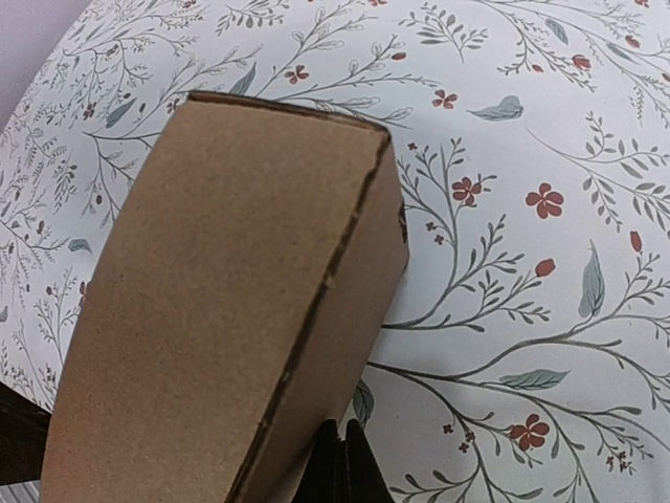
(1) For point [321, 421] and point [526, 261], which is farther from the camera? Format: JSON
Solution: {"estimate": "point [526, 261]"}
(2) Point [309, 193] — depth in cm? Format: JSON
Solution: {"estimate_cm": 5.8}
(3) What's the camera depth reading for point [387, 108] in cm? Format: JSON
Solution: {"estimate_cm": 16.5}
